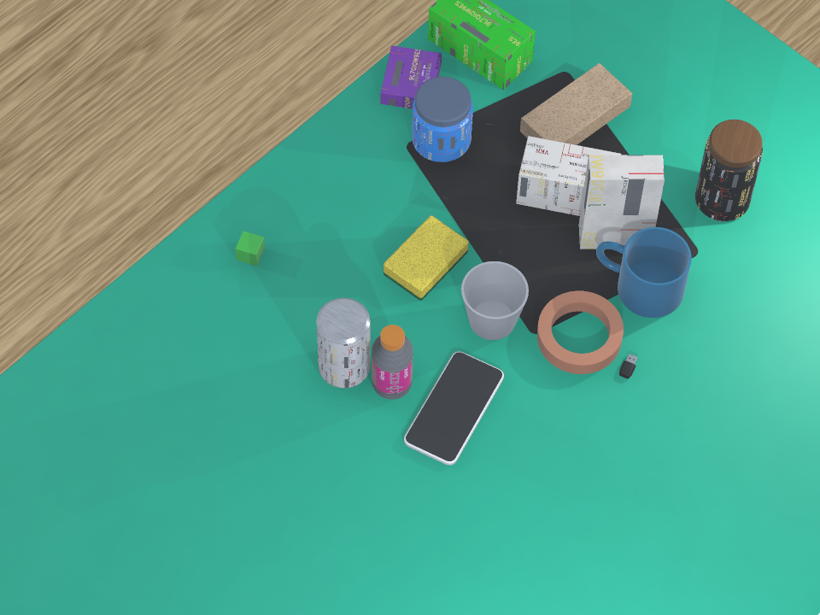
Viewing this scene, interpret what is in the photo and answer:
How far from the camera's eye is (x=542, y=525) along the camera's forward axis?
9.490ft

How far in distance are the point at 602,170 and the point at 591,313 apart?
199mm

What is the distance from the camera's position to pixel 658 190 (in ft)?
9.753

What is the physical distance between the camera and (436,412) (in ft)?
9.712

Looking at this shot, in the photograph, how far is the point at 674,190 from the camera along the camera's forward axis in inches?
123.72

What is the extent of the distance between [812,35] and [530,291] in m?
1.446

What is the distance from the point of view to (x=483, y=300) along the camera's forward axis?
304.4cm

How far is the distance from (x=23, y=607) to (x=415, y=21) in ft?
5.844

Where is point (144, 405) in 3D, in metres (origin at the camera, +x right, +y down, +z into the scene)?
(-0.335, 0.124, 2.970)

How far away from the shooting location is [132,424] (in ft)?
9.699

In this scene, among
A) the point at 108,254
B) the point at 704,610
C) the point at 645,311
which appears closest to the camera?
the point at 704,610

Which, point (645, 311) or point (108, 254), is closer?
point (645, 311)

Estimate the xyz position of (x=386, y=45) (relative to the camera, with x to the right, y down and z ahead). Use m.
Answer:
(-0.043, -0.476, 4.273)

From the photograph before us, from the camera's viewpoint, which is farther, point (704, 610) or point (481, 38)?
point (481, 38)

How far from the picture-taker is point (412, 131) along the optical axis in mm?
3156

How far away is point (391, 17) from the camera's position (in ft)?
14.125

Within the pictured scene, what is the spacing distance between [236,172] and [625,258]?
1.292m
